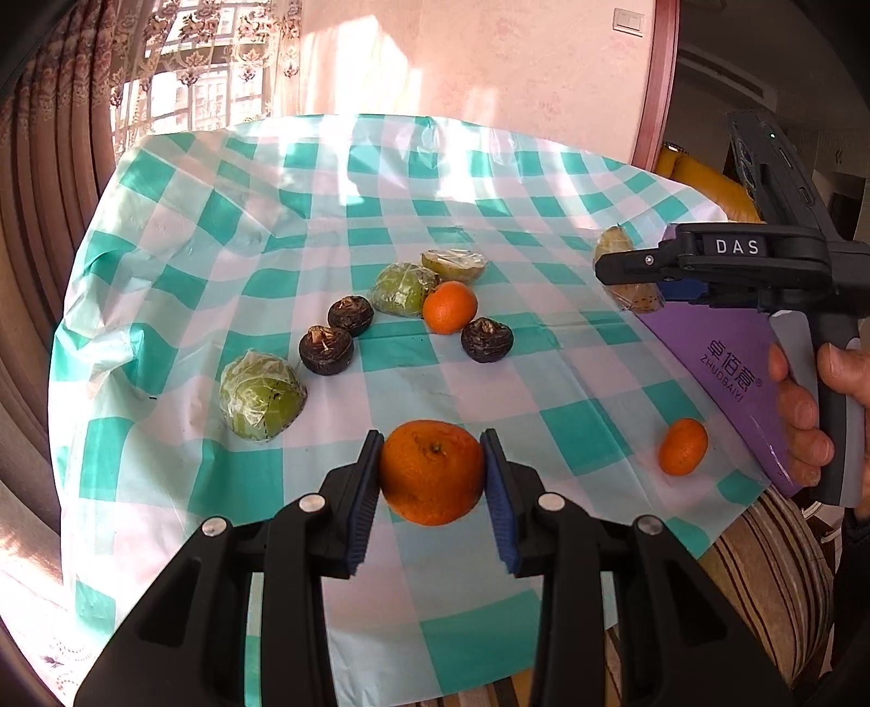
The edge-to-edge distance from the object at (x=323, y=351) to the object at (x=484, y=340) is 8 cm.
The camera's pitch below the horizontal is 41 deg.
